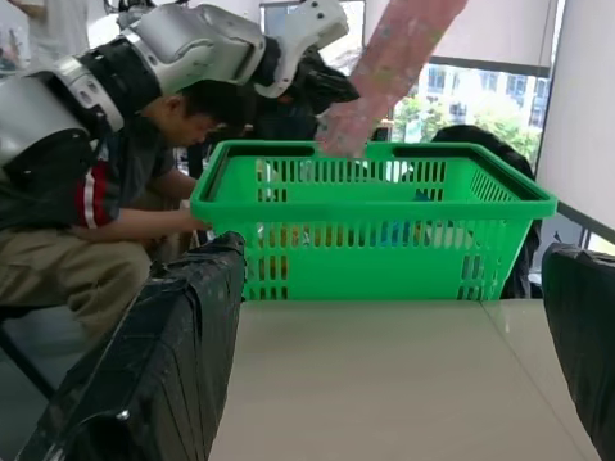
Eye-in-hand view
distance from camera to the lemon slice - Not in view.
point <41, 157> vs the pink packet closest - Point <41, 157>.
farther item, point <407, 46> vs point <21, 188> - Point <407, 46>.
